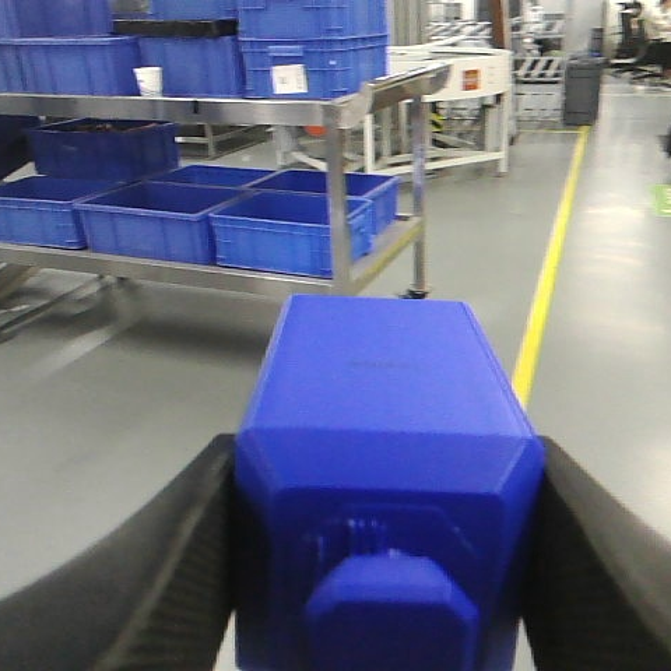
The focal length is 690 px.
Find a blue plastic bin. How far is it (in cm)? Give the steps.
Location: (389, 450)
Edge pixels: (238, 483), (538, 483)
Apparent size = 538 − 238 = 300 px
True size ≈ 4.5 cm
Depth = focal length × true size ÷ apparent size = 690 × 4.5 ÷ 300 = 10.3 cm
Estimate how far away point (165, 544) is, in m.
0.082
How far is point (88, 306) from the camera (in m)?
2.795
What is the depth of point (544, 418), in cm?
201.5
